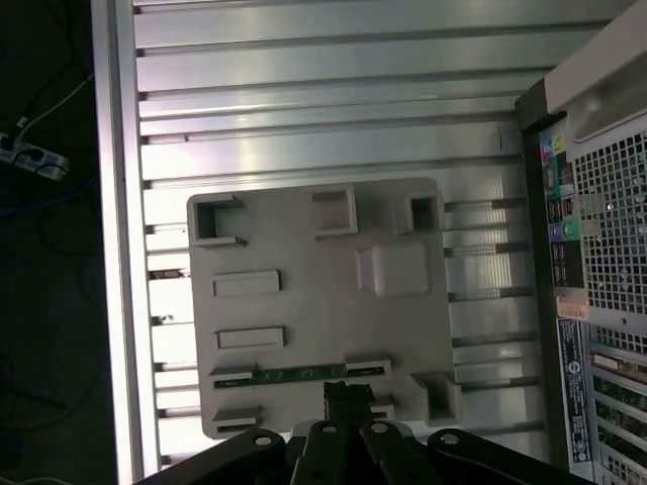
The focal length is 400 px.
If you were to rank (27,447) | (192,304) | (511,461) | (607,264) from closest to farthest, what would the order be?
(511,461), (607,264), (192,304), (27,447)

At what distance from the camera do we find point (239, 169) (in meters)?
0.354

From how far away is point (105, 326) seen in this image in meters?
1.157

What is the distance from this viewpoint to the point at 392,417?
317mm

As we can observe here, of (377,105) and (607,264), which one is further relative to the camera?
(377,105)

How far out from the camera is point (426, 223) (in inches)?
13.23

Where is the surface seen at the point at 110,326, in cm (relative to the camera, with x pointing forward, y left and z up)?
(34.4, 18.3, -6.8)

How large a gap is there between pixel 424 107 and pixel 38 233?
4.030ft

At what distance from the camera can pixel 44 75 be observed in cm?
119.0

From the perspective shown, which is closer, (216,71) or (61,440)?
(216,71)

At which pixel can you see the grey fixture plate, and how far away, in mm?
[324,303], 342 mm

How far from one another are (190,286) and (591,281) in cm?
31.7

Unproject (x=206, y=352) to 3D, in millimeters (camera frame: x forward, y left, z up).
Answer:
(338, 97, -88)

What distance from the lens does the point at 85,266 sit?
3.816ft

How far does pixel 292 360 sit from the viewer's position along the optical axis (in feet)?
1.114

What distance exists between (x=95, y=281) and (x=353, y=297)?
107.1cm

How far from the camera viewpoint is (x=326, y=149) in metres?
0.355

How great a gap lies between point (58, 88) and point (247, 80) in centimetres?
115.2
